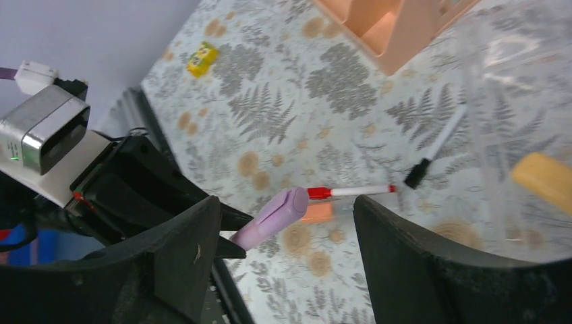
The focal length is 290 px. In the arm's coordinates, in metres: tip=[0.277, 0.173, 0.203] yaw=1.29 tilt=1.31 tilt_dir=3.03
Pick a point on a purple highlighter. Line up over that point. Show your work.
Purple highlighter: at (284, 208)
Going straight down, the gripper lands at: (390, 242)
Error right in the picture: about -0.024 m
Error up in the picture: about 0.007 m
Picture right, in the arm's axes = (cos(yaw), sin(yaw)) = (cos(1.29), sin(1.29)) = (0.277, 0.961)
Picture up, in the arm's axes = (-sin(yaw), cos(yaw)) = (-0.961, 0.277)
Move = error right * picture right + error up * picture up = -0.024 * (0.277, 0.961) + 0.007 * (-0.961, 0.277) = (-0.013, -0.021) m
Target = tip + move = (0.277, 0.173) + (-0.013, -0.021) = (0.264, 0.152) m
Length of the move = sqrt((-0.013)^2 + (-0.021)^2) = 0.025 m
Lined up before the move (within 0.02 m)? 0.025 >= 0.02, so no
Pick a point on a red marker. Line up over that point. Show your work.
Red marker: at (318, 192)
Going straight down, the gripper lands at: (390, 242)
Error right in the picture: about -0.075 m
Error up in the picture: about 0.064 m
Picture right, in the arm's axes = (cos(yaw), sin(yaw)) = (cos(1.29), sin(1.29)) = (0.277, 0.961)
Picture up, in the arm's axes = (-sin(yaw), cos(yaw)) = (-0.961, 0.277)
Move = error right * picture right + error up * picture up = -0.075 * (0.277, 0.961) + 0.064 * (-0.961, 0.277) = (-0.082, -0.054) m
Target = tip + move = (0.277, 0.173) + (-0.082, -0.054) = (0.195, 0.119) m
Length of the move = sqrt((-0.082)^2 + (-0.054)^2) = 0.098 m
Lined up before the move (within 0.02 m)? 0.098 >= 0.02, so no
